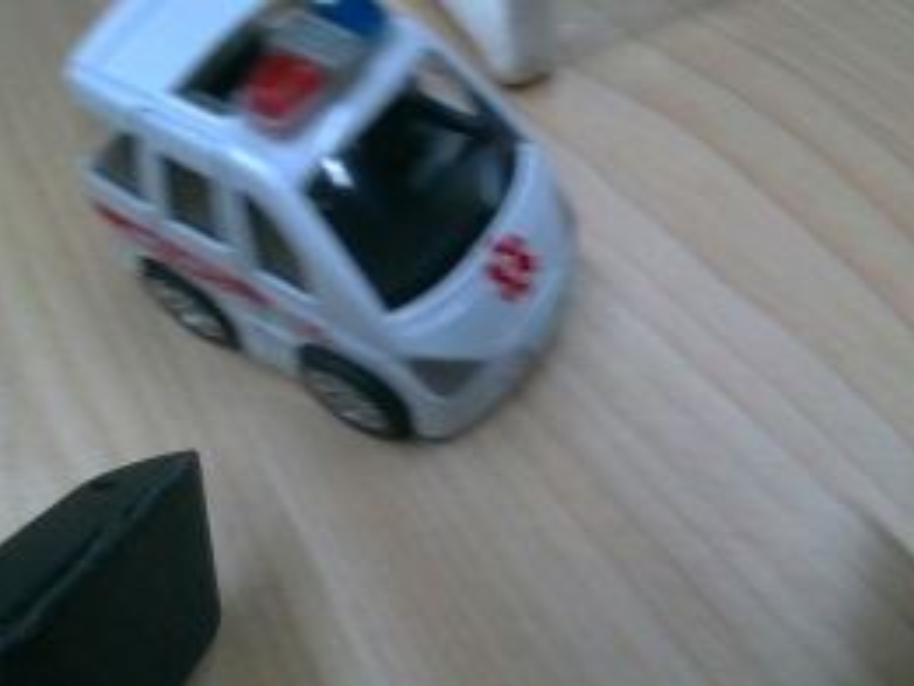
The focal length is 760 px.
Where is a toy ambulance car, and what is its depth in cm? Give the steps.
Position in the image: (316, 169)
Endpoints: (77, 46), (555, 326)
Apparent size = sqrt((555 - 77)^2 + (326 - 46)^2) = 554 px
Real size ≈ 6.8 cm
Depth = focal length * real size / apparent size = 760 * 6.8 / 554 = 9.3 cm
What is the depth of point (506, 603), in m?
0.10
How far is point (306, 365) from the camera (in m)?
0.10
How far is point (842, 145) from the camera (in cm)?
13.3
